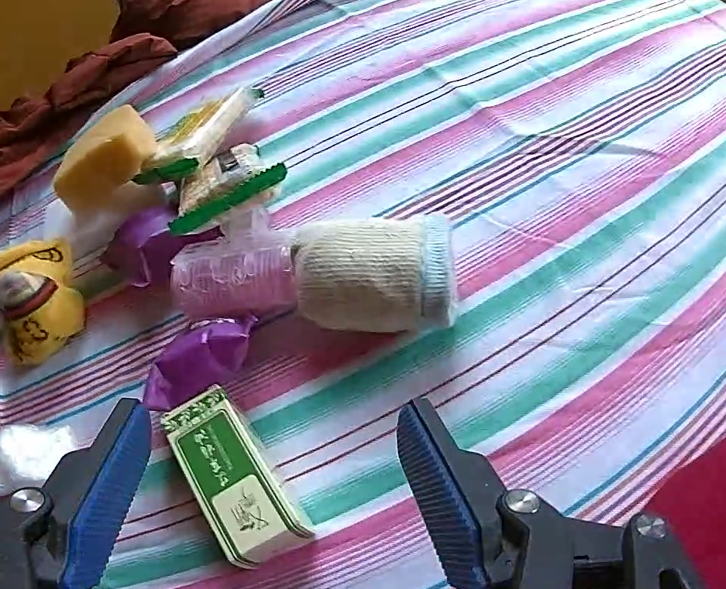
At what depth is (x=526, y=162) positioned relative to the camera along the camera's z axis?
269mm

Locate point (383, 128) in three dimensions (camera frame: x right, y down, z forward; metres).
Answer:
(0.016, -0.109, 0.303)

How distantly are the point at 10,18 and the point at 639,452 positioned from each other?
1073 millimetres

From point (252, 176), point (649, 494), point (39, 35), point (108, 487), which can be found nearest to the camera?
point (108, 487)

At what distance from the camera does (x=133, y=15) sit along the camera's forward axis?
524 mm

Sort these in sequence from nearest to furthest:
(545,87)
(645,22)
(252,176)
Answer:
(252,176) < (545,87) < (645,22)

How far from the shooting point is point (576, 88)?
296 mm

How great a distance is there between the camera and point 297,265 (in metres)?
0.210

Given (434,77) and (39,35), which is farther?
(39,35)

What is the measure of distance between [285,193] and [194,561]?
0.213 m

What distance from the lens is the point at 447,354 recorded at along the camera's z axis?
0.707 ft

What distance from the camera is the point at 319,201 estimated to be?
27.9cm

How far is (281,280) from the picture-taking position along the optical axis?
21.7cm

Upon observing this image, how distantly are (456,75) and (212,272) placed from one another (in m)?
0.232

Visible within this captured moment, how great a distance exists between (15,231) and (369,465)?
1.108 feet

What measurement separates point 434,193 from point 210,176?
126mm

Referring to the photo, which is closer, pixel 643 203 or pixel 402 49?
pixel 643 203

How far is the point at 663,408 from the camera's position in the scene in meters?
0.180

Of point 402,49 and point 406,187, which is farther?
point 402,49

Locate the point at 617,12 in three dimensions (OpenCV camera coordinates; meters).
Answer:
(0.255, -0.254, 0.344)

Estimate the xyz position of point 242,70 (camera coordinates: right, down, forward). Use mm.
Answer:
(-99, -194, 370)

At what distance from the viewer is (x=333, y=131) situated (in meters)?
0.310

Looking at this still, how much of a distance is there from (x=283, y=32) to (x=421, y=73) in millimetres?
157
